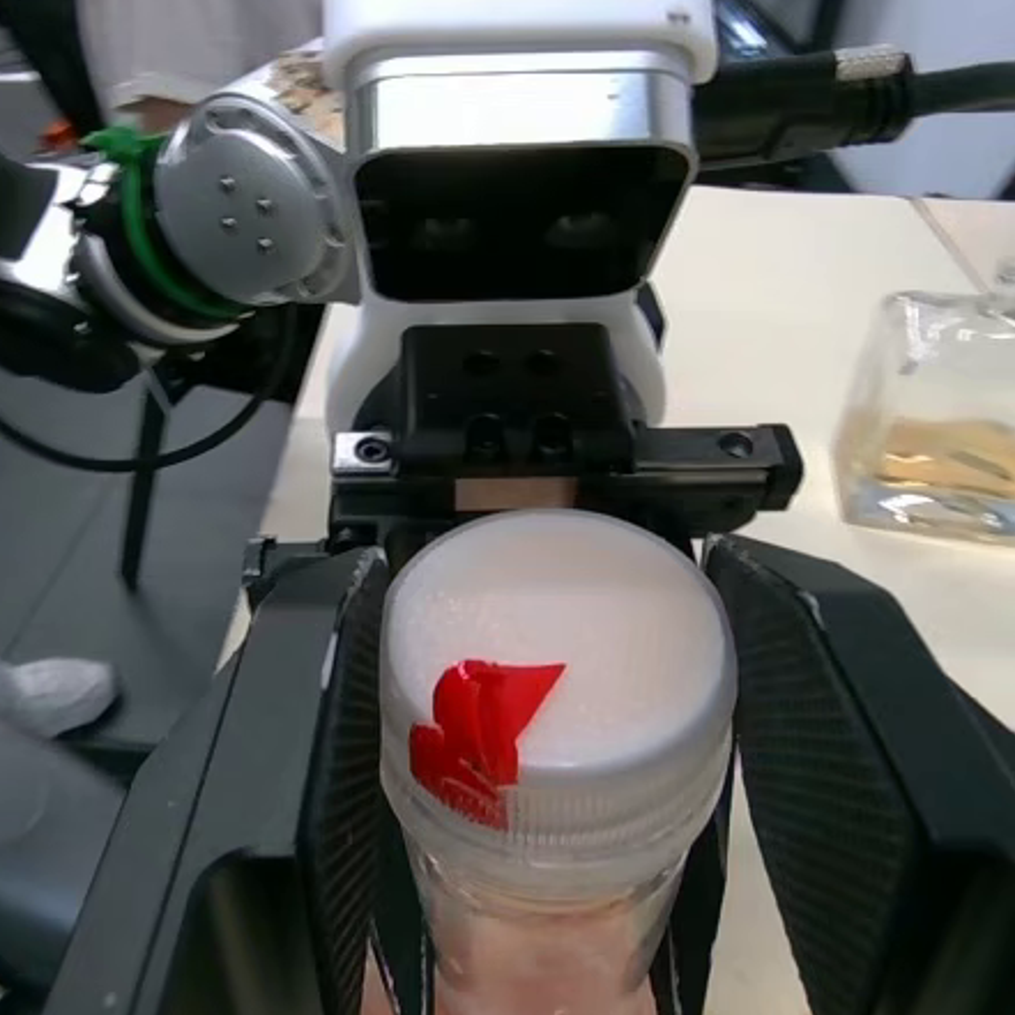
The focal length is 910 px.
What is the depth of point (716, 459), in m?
0.13
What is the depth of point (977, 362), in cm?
34.8
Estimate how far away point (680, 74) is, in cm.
9.7
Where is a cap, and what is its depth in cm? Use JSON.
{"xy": [558, 645], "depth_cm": 8.9}
